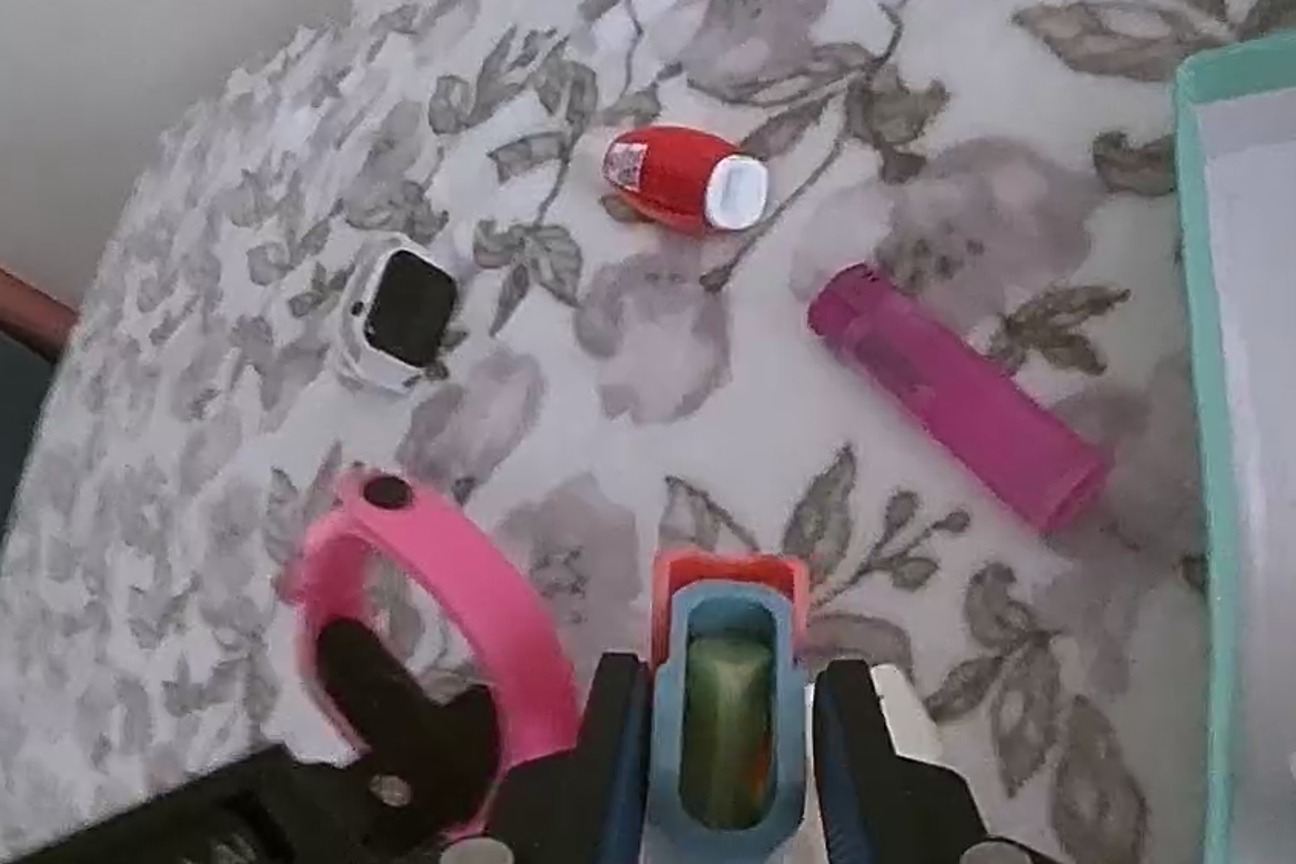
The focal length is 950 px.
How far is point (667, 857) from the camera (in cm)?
10.9
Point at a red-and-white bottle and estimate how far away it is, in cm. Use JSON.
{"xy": [683, 172], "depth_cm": 24.8}
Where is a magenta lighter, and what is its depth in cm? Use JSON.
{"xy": [944, 392], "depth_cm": 19.5}
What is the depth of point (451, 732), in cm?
15.4
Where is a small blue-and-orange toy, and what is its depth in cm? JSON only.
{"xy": [727, 721], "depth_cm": 11.3}
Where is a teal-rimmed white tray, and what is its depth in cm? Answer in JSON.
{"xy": [1198, 309], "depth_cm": 14.4}
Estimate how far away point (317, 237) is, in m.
0.42
